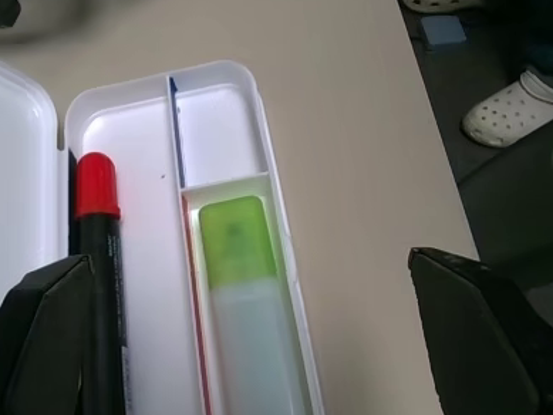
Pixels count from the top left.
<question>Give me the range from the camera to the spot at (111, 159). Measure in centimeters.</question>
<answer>Relative to the camera, the spot at (111, 159) sits at a depth of 24.1 cm.</answer>
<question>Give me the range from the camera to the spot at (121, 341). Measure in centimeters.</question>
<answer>Relative to the camera, the spot at (121, 341) sits at a depth of 19.5 cm.</answer>
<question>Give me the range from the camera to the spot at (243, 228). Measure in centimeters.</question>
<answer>Relative to the camera, the spot at (243, 228) sits at a depth of 22.4 cm.</answer>
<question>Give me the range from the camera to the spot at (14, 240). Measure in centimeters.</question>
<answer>Relative to the camera, the spot at (14, 240) sits at a depth of 20.2 cm.</answer>
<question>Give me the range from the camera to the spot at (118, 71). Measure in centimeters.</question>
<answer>Relative to the camera, the spot at (118, 71) sits at a depth of 27.3 cm.</answer>
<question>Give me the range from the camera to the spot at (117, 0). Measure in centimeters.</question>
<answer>Relative to the camera, the spot at (117, 0) sits at a depth of 29.8 cm.</answer>
